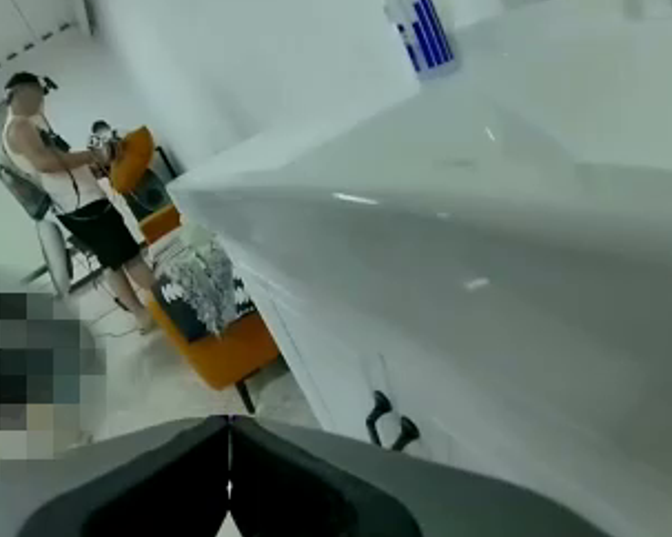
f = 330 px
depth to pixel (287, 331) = 48.4 centimeters
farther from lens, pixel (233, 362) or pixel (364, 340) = pixel (233, 362)
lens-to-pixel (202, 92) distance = 142.2 centimeters
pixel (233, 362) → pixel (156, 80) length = 205.9 centimeters
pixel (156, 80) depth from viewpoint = 188.3 centimeters
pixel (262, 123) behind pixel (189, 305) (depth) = 37.7 centimeters
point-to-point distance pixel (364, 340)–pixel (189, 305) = 69.0 centimeters
